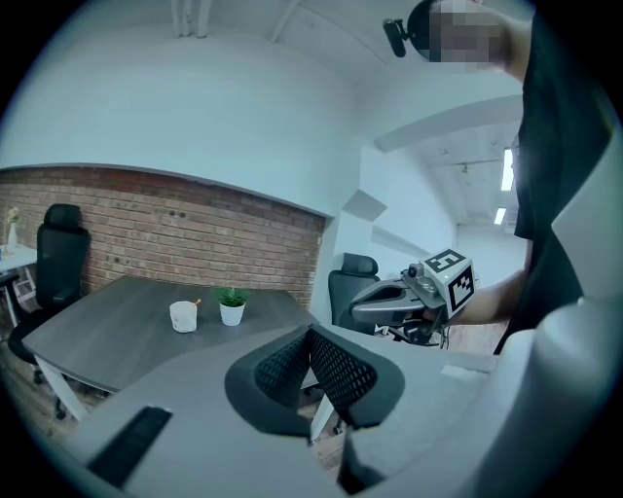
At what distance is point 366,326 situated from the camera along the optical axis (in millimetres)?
1016

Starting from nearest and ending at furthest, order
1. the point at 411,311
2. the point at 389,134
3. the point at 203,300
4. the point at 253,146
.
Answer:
the point at 411,311
the point at 203,300
the point at 253,146
the point at 389,134

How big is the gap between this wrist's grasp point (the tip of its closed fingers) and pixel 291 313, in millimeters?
736

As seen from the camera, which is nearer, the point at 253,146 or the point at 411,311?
the point at 411,311

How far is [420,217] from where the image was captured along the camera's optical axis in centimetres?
197.6

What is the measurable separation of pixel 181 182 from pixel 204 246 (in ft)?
1.44

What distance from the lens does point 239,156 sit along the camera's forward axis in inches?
29.36

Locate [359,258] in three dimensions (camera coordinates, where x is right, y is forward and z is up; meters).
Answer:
(0.369, 1.099, -0.074)

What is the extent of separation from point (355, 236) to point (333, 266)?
0.32m

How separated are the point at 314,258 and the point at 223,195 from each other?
2.768ft

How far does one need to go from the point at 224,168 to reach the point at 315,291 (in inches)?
43.37

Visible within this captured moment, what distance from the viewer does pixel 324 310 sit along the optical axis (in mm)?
1090

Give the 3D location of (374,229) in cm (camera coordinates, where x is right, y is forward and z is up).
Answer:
(64.9, 145.0, 20.4)

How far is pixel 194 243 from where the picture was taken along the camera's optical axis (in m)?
0.78

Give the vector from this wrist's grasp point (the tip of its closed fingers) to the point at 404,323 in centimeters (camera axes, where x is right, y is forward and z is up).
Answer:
(13.6, 8.1, -6.3)

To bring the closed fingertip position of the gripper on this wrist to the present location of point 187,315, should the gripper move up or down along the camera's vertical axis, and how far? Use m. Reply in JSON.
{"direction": "down", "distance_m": 0.176}

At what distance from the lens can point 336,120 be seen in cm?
104.6

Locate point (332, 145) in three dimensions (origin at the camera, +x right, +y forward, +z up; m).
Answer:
(0.170, 1.059, 0.853)

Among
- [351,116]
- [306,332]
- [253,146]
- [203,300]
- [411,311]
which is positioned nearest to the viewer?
[306,332]

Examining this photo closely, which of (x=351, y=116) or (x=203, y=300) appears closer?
(x=203, y=300)

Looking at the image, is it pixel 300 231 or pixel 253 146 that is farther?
pixel 300 231

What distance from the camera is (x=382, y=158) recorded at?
109.0 cm

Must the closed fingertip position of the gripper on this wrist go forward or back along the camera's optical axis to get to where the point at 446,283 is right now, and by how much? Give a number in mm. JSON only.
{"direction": "forward", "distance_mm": 43}

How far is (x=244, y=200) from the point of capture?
91.5 centimetres

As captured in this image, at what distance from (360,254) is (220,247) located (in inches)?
42.42

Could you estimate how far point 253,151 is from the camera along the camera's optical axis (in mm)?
781

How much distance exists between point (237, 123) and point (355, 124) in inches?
43.18
